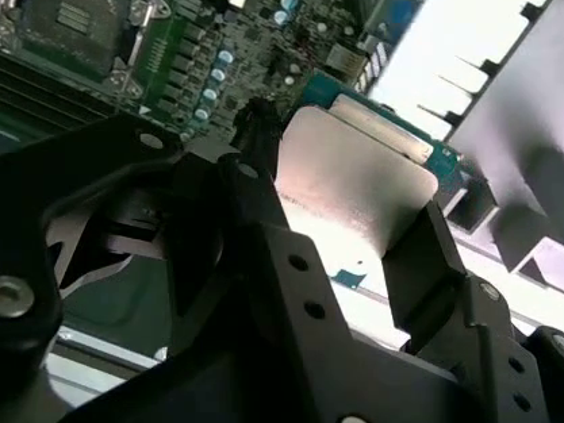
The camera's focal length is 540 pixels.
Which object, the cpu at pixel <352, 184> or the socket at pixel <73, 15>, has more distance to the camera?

The socket

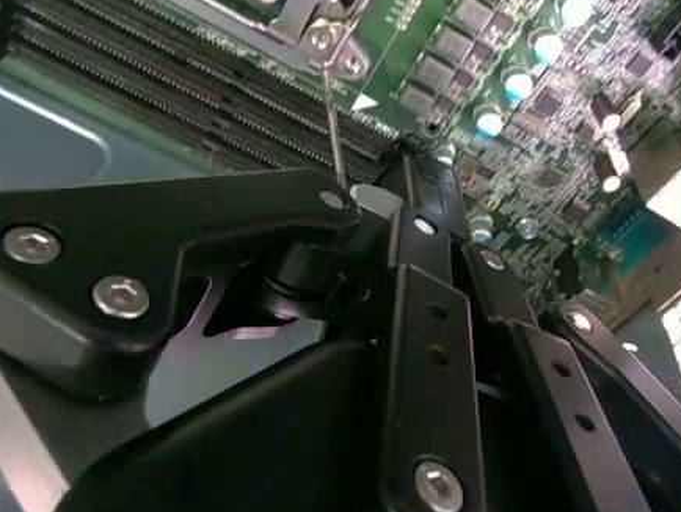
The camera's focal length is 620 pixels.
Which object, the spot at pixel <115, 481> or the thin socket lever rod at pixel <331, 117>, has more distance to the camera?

The thin socket lever rod at pixel <331, 117>

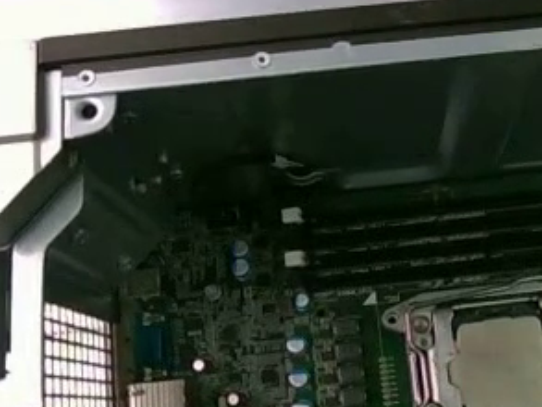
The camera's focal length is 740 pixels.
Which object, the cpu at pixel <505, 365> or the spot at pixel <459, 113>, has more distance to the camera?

The cpu at pixel <505, 365>

